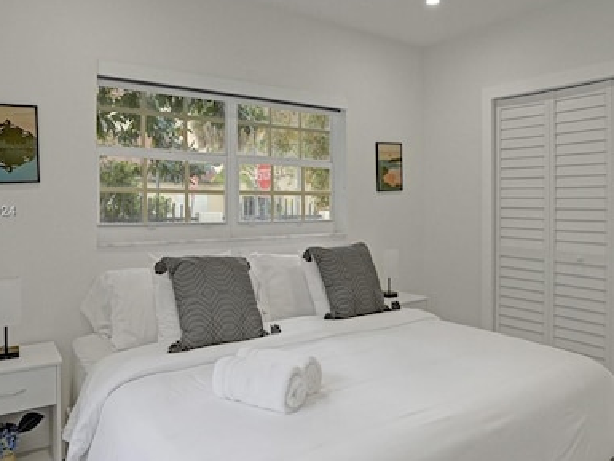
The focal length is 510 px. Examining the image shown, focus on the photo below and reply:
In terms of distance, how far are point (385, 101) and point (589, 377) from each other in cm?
272

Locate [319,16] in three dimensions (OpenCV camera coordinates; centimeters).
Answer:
(10, -158, 369)

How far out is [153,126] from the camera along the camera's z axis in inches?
127

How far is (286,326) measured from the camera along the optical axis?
2.86m

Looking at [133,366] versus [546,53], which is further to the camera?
[546,53]

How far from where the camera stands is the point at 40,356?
8.03ft

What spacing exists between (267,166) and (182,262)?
1.32 m

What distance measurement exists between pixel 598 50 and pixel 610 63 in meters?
0.12

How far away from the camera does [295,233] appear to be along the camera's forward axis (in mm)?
3808

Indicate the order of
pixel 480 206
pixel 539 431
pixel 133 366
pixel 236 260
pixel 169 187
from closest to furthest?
pixel 539 431, pixel 133 366, pixel 236 260, pixel 169 187, pixel 480 206

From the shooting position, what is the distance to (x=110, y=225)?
120 inches

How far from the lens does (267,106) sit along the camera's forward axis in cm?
364

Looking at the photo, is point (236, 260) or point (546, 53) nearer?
point (236, 260)

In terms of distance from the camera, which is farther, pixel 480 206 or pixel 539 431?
pixel 480 206

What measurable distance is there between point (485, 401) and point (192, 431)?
1010 mm

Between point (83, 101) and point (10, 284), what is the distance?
3.47ft

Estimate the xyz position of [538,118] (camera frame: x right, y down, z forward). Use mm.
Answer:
(1689, -816, 3619)

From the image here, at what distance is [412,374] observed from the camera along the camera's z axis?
2.10 metres

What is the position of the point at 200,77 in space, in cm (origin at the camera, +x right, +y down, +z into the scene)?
(-68, -98, 321)

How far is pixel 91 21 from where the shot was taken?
9.31 ft

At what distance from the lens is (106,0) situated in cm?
287

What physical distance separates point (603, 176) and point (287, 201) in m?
2.17

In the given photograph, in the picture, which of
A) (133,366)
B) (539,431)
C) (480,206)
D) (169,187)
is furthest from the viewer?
(480,206)
